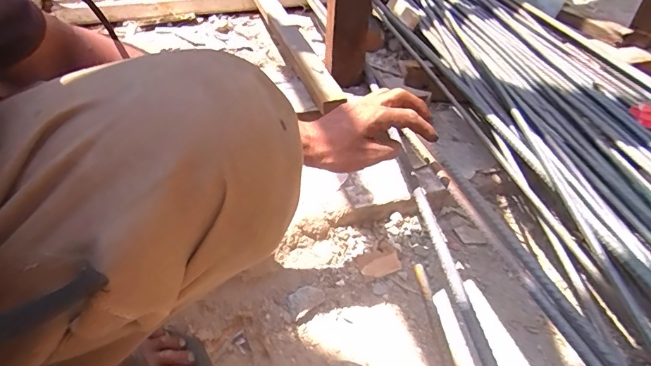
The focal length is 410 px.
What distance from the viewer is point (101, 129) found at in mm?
182

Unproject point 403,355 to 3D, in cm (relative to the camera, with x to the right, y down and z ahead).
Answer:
(9.6, 21.2, 50.5)

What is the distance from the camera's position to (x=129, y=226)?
0.173 meters

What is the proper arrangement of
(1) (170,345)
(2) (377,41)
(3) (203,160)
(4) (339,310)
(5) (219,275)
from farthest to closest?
1. (2) (377,41)
2. (4) (339,310)
3. (1) (170,345)
4. (5) (219,275)
5. (3) (203,160)

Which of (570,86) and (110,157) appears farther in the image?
(570,86)

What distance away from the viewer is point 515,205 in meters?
0.673

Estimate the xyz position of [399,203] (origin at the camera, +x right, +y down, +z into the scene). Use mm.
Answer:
(112, 31, 621)

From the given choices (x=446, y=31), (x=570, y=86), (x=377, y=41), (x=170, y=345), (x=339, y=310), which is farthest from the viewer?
(x=377, y=41)

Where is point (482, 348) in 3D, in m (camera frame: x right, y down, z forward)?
(0.134, 0.142, 0.351)

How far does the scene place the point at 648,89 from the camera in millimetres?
663

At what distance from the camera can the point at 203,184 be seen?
0.584 feet

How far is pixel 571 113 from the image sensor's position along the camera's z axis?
64.8cm

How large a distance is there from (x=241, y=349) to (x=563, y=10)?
95.7cm

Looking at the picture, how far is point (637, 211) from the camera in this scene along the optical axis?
0.506 metres

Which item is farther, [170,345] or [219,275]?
[170,345]

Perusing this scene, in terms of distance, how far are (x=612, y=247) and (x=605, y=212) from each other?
0.083m

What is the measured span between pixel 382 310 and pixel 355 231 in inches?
4.69

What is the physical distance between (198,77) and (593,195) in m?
0.527

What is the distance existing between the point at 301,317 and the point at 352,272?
0.095 metres

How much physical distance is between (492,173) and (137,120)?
604mm

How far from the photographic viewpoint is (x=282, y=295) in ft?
1.836

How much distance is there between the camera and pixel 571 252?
459 millimetres

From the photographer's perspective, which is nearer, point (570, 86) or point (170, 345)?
point (170, 345)
